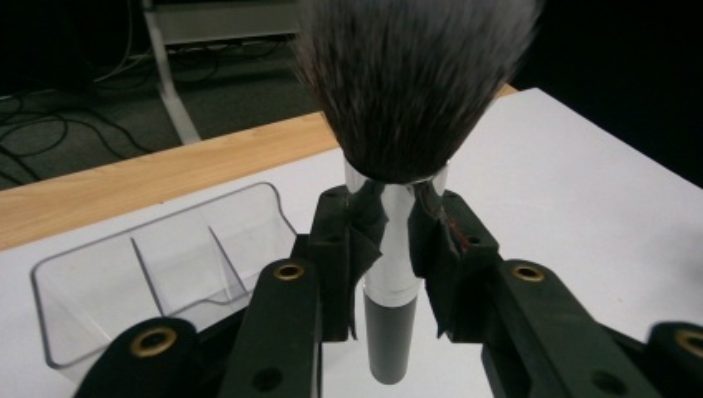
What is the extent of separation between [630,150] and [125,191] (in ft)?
2.134

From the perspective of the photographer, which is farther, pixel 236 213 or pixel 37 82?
pixel 37 82

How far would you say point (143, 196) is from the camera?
0.367 m

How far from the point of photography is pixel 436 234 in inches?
3.41

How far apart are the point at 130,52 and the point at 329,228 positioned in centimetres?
189.0

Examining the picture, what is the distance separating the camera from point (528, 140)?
494 mm

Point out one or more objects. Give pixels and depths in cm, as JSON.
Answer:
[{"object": "brush", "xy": [410, 100], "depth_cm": 6.1}]

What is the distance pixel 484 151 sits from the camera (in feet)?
1.516

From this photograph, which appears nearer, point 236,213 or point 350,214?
point 350,214

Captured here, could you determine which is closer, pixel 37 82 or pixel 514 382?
pixel 514 382

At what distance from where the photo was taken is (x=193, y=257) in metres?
0.234

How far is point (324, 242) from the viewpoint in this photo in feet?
0.252

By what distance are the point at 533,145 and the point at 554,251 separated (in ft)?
0.595

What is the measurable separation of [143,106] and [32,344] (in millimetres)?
1526

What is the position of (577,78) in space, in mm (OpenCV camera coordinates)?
(558, -298, 883)

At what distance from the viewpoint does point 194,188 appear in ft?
1.256

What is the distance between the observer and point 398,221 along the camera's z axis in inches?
3.21

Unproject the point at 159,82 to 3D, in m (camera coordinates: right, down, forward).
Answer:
(-0.840, -0.513, 1.565)
